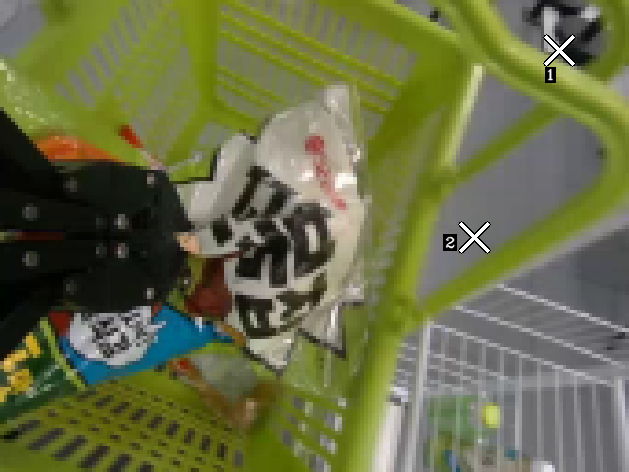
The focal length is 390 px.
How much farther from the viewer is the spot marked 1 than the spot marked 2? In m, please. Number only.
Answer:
0.55
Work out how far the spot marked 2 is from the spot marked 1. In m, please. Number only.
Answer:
1.27
